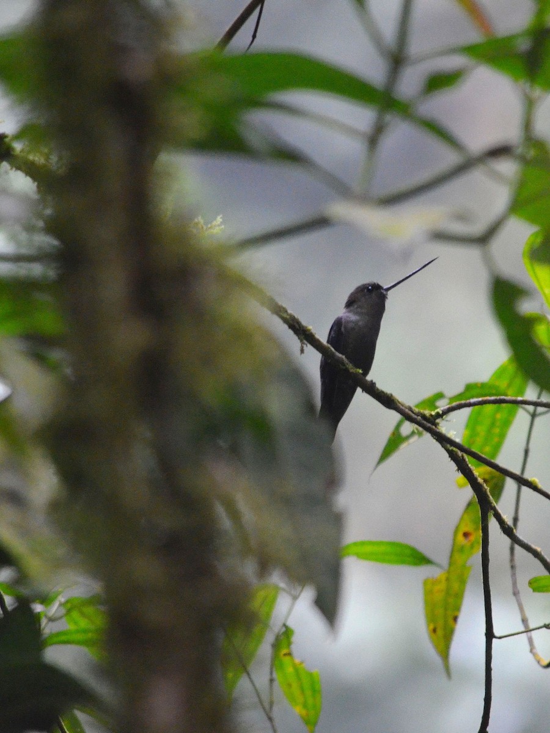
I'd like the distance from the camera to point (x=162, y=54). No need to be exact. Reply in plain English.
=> Roughly 0.21 m from the viewpoint.
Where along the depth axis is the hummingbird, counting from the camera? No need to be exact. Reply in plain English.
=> Somewhere near 0.58 m.
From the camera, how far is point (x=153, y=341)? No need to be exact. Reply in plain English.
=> I'd estimate 0.21 m.
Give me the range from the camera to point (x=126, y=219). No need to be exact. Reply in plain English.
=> About 0.21 m from the camera.
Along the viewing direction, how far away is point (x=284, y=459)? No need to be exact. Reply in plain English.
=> The camera is 0.23 m from point (x=284, y=459).
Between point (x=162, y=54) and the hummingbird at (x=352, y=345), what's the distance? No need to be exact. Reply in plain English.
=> My estimate is 0.38 m.
